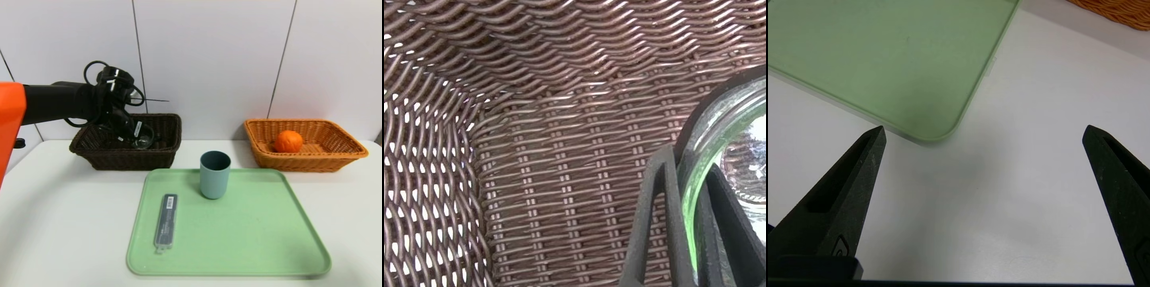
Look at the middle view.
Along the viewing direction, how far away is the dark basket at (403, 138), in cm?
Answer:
20.2 centimetres
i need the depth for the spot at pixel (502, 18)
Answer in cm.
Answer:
17.4 centimetres
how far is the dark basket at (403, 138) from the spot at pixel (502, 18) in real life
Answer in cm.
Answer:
7.3 centimetres
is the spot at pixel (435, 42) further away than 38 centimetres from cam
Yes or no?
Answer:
no
